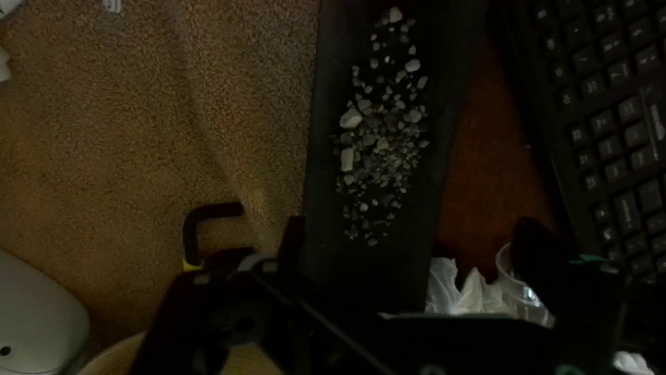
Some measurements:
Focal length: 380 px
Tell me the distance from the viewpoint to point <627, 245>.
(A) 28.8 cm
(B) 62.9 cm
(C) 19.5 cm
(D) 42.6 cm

(A)

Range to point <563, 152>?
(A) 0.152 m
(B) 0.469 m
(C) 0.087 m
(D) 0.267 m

(D)

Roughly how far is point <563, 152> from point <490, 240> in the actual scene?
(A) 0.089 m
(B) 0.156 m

(A)

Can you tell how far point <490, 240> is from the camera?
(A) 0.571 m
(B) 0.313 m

(B)

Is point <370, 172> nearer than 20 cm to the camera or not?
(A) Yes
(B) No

(B)

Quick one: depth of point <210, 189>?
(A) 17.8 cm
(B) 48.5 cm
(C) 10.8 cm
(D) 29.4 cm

(D)

